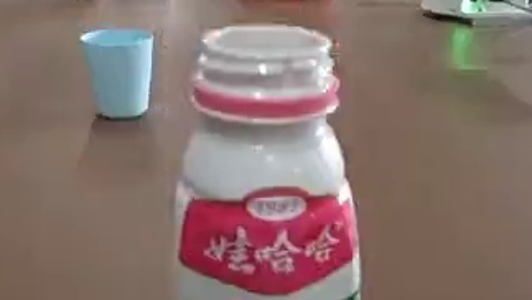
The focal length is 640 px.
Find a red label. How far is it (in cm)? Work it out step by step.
Location: (277, 241)
Opposite edges: (182, 242), (356, 242)
Span in pixels = 356 - 182 = 174 px
Physical span ≈ 5.0 cm
Depth = focal length × physical span / span in pixels = 640 × 5.0 / 174 = 18.4 cm
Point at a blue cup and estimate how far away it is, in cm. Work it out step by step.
Location: (117, 51)
Opposite edges: (91, 74), (150, 74)
Span in pixels = 150 - 91 = 59 px
Physical span ≈ 6.1 cm
Depth = focal length × physical span / span in pixels = 640 × 6.1 / 59 = 66.2 cm
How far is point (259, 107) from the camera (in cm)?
16.2
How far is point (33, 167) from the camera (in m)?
0.57
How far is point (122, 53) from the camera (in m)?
0.65
